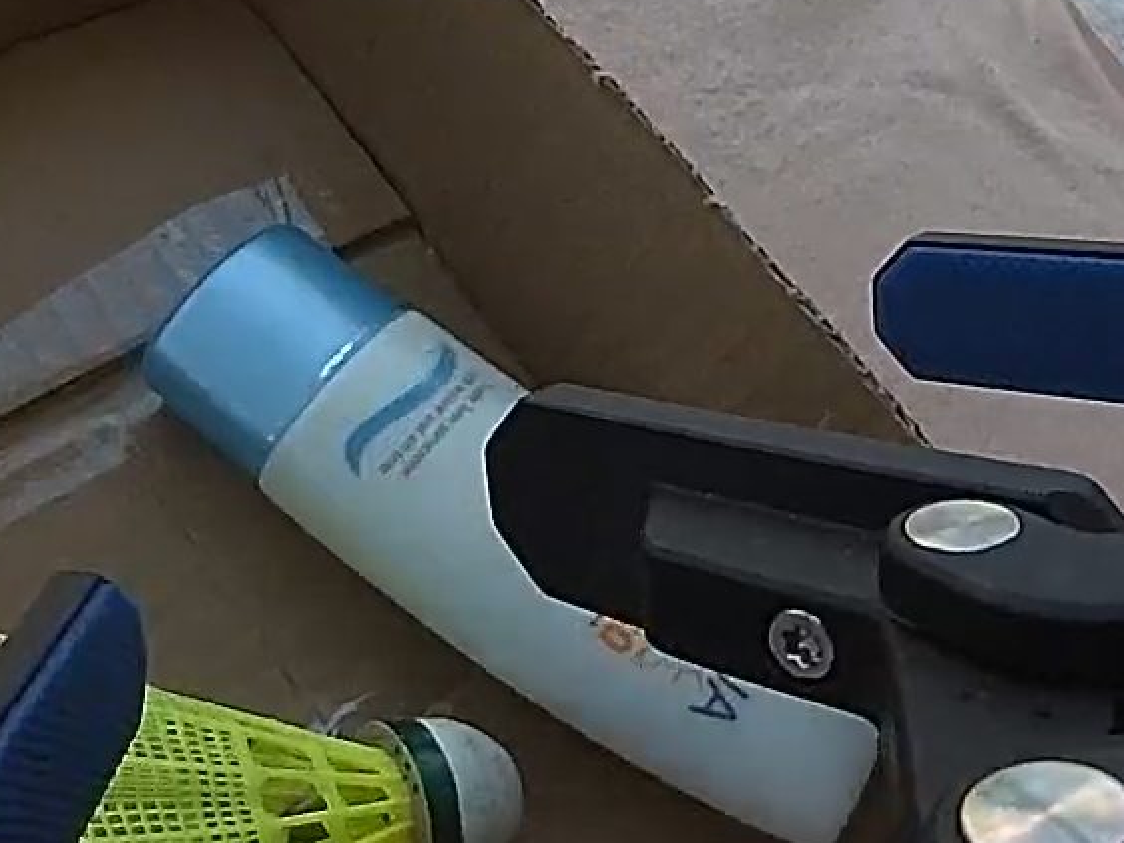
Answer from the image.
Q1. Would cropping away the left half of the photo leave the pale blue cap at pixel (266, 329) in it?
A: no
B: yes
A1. A

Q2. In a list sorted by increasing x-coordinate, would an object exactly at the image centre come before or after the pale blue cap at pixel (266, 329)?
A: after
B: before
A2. A

